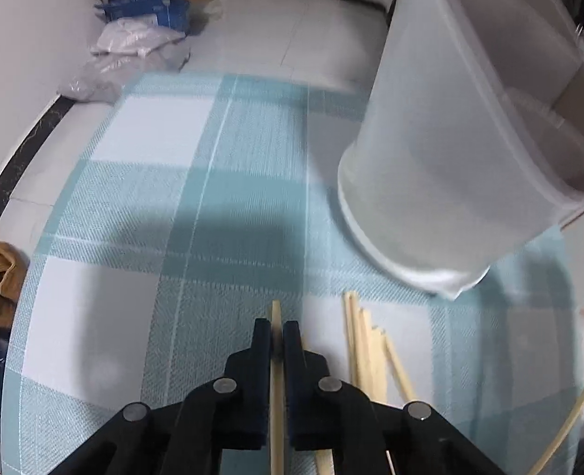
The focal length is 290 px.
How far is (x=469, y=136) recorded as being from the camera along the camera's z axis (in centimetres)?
7.6

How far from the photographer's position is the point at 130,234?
13.5 centimetres

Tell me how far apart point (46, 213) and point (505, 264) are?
2.933 feet

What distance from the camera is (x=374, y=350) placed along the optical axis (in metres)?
0.128

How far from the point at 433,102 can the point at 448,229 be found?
0.055m

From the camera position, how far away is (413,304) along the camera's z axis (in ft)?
0.472

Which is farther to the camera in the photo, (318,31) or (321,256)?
(318,31)

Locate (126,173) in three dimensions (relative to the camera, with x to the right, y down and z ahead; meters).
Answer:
(-0.099, -0.041, 0.152)

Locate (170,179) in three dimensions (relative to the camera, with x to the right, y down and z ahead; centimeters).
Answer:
(-7.0, -3.5, 15.5)

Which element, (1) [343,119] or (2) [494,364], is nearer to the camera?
(2) [494,364]

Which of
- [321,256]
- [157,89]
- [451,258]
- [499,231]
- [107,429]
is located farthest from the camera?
[157,89]

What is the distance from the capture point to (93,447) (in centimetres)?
4.2

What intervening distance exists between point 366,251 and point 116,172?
0.155 meters

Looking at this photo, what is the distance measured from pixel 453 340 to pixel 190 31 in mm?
1509

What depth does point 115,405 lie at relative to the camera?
0.095 metres

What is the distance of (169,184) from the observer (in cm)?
15.4

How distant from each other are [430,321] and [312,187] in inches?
4.04

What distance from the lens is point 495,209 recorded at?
0.292ft

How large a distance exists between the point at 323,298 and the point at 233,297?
0.044 metres

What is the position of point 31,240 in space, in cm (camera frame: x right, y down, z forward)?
(-66.7, -1.0, 51.3)

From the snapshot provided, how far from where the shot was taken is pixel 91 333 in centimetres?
10.8

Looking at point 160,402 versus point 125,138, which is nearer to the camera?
point 160,402

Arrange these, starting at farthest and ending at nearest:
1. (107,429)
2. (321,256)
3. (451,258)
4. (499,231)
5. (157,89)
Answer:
(157,89), (321,256), (451,258), (499,231), (107,429)
